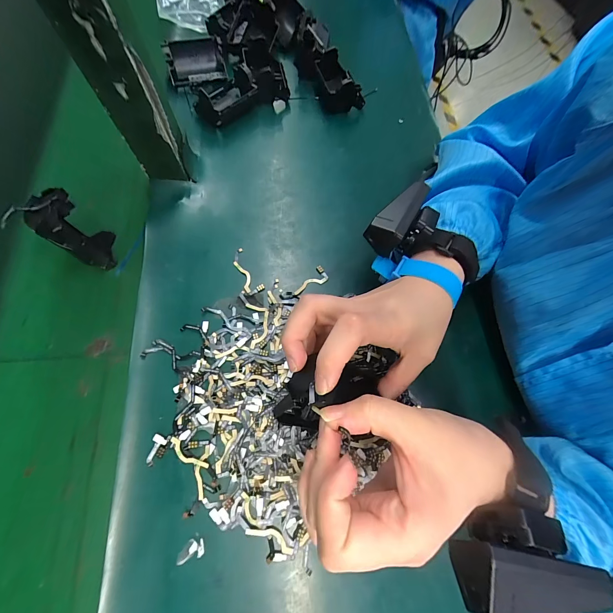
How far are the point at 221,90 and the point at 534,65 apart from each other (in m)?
2.385

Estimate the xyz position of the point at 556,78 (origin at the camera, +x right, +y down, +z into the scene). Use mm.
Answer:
(205, -187, 240)

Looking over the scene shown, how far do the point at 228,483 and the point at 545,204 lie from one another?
1.086 ft

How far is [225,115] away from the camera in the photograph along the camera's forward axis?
347 mm

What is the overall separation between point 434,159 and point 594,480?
0.362 metres

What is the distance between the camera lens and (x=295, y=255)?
311mm

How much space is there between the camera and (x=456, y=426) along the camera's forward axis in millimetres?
168

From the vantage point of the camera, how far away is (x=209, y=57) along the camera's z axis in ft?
1.305

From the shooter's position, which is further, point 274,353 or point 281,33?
point 281,33

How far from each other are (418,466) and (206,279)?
240mm

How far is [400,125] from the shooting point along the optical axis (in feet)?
1.288

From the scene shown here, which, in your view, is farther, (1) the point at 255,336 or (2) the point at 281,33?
(2) the point at 281,33

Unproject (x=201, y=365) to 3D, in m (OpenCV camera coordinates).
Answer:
(-0.093, 0.052, 0.258)

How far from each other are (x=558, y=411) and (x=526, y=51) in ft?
7.914

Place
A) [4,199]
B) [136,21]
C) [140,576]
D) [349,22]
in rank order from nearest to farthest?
[140,576] < [136,21] < [4,199] < [349,22]

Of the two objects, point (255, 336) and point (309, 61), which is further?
point (309, 61)

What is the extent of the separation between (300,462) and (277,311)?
5.21 inches

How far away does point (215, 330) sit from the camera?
0.894 feet

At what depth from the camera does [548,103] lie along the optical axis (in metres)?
0.248

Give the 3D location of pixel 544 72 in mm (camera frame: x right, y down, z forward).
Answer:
(1474, -1454, 1812)

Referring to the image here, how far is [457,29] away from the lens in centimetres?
75.8

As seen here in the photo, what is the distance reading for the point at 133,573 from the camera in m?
0.207

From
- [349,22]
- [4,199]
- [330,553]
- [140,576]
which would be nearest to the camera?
[330,553]
